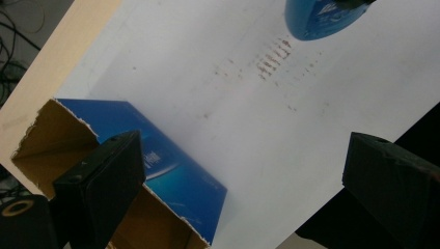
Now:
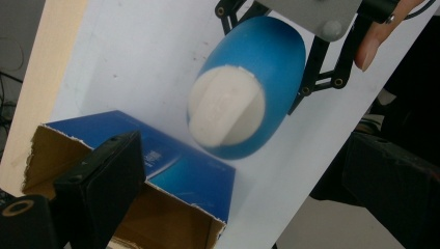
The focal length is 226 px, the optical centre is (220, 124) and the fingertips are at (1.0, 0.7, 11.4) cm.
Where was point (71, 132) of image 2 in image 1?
[79, 113]
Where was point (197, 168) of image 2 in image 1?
[192, 180]
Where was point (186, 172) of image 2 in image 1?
[181, 182]
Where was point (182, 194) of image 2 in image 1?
[173, 204]
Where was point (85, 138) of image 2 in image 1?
[92, 123]
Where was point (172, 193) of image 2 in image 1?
[165, 201]
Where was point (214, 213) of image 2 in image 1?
[200, 231]
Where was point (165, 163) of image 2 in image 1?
[163, 167]
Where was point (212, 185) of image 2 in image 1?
[203, 201]
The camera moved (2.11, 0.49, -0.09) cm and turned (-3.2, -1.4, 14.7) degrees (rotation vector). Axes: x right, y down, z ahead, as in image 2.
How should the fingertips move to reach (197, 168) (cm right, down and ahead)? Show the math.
Same point in image 1: (192, 180)
Lens distortion: small
Without the rotation = (192, 180) rotated by (3.2, 1.4, -14.7) degrees = (211, 171)
Shift in x = 211 - 197 = 14 px
Pixels from centre = 211 - 220 = -9 px
Depth = (focal length * move right - pixels from centre * move ahead) / shift = (226 * 2.11 - (-9) * (-0.09)) / 14 = (476.86 - 0.81) / 14 = 476.05 / 14 = 34.0 cm
Right of the camera = (x - centre x) * depth / focal length = (197 - 220) * 34.0 / 226 = -3.5 cm
Down from the camera = (y - centre y) * depth / focal length = (168 - 124) * 34.0 / 226 = 6.6 cm
Offset = (right, down, depth) - fingertips = (-3.5, 6.6, 34.0) - (1.0, 0.7, 11.4) = (-4.5, 5.9, 22.6) cm
Between the fingers? no
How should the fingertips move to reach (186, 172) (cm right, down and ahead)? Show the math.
Same point in image 1: (181, 182)
Lens distortion: small
Without the rotation = (181, 182) rotated by (3.2, 1.4, -14.7) degrees = (201, 176)
Shift in x = 201 - 186 = 15 px
Pixels from centre = 201 - 220 = -19 px
Depth = (focal length * move right - pixels from centre * move ahead) / shift = (226 * 2.11 - (-19) * (-0.09)) / 15 = (476.86 - 1.71) / 15 = 475.15 / 15 = 31.7 cm
Right of the camera = (x - centre x) * depth / focal length = (186 - 220) * 31.7 / 226 = -4.8 cm
Down from the camera = (y - centre y) * depth / focal length = (172 - 124) * 31.7 / 226 = 6.7 cm
Offset = (right, down, depth) - fingertips = (-4.8, 6.7, 31.7) - (1.0, 0.7, 11.4) = (-5.8, 6.0, 20.3) cm
Between the fingers? no
